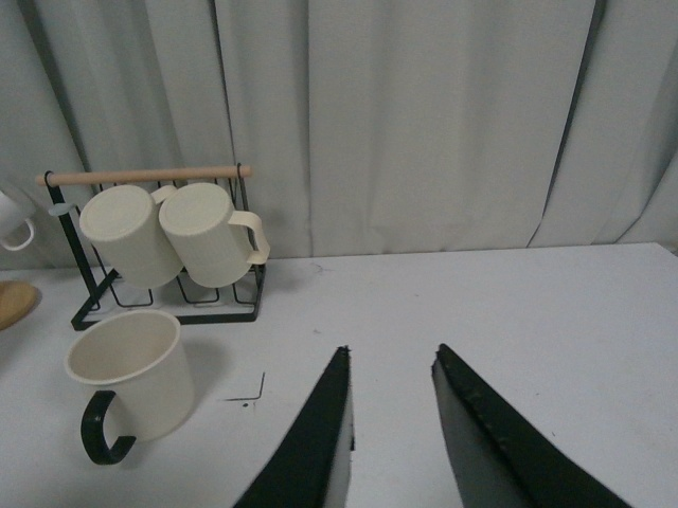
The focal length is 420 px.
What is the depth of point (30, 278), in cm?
63.0
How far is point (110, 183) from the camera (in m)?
0.494
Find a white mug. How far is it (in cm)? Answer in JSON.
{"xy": [119, 219], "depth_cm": 42.8}
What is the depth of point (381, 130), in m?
0.534
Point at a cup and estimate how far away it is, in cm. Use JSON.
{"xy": [128, 362], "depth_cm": 41.6}
